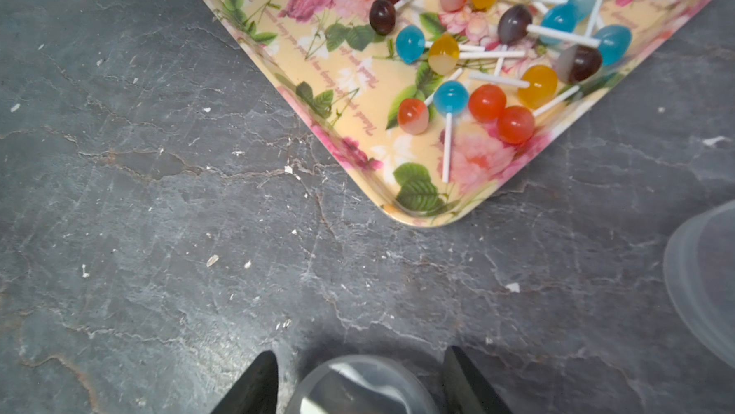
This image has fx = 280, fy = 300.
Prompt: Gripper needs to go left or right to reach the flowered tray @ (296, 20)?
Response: Left

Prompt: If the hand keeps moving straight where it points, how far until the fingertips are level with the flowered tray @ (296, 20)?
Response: Roughly 138 millimeters

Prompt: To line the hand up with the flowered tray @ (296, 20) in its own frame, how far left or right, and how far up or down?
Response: Left: 39 millimeters; up: 111 millimeters

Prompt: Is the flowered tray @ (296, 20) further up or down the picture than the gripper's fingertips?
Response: Up

